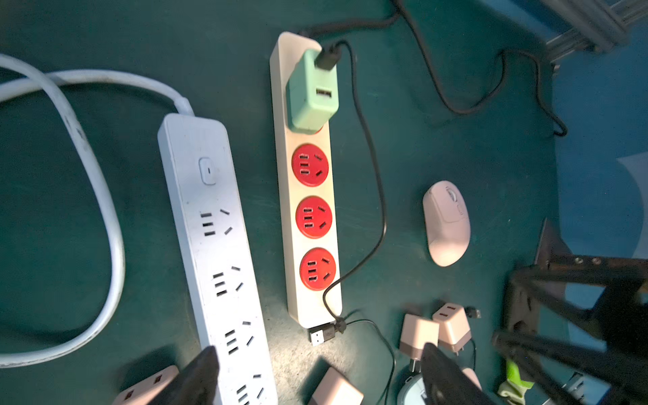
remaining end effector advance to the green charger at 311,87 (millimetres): 115
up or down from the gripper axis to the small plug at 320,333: down
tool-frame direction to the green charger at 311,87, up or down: up
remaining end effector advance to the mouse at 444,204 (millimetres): 201
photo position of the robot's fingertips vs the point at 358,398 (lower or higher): higher
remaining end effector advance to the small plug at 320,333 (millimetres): 94
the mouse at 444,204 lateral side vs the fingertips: right
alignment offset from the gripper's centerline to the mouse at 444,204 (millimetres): 157 right, 24 down
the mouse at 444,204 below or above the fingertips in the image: above
